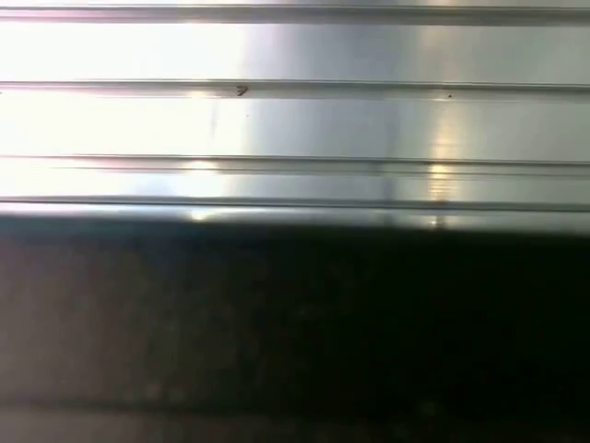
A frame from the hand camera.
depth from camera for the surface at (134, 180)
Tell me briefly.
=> Looks like 201 mm.
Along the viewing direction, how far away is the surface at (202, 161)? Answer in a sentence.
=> It's 201 mm away.
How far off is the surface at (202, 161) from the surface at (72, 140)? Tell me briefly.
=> About 74 mm.
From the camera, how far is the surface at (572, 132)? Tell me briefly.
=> Approximately 193 mm.
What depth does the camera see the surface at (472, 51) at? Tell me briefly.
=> Roughly 192 mm from the viewpoint.
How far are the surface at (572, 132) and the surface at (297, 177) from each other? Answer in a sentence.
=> I get 149 mm.
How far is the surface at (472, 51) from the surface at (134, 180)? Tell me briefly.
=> Straight line: 196 mm.
